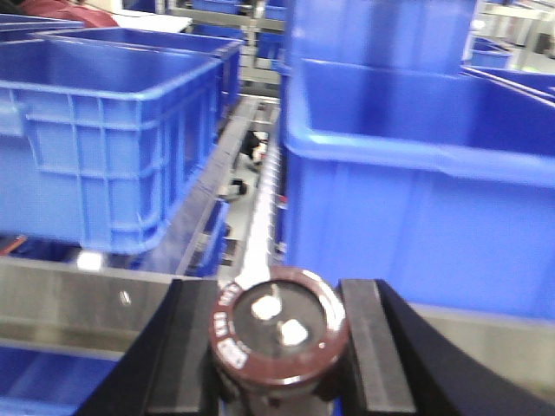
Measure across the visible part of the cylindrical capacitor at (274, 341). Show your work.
Physical size ~ 2.6 cm
Endpoints: (211, 341), (347, 341)
Size in the image = 347 - 211 = 136 px
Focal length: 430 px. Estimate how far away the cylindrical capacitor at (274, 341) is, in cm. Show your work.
Depth = focal length * physical size / size in the image = 430 * 2.6 / 136 = 8.2 cm
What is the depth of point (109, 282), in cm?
38.4
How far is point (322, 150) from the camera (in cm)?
32.6
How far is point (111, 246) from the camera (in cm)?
43.6
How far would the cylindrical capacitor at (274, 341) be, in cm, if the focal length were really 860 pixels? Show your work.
Depth = focal length * physical size / size in the image = 860 * 2.6 / 136 = 16.4 cm
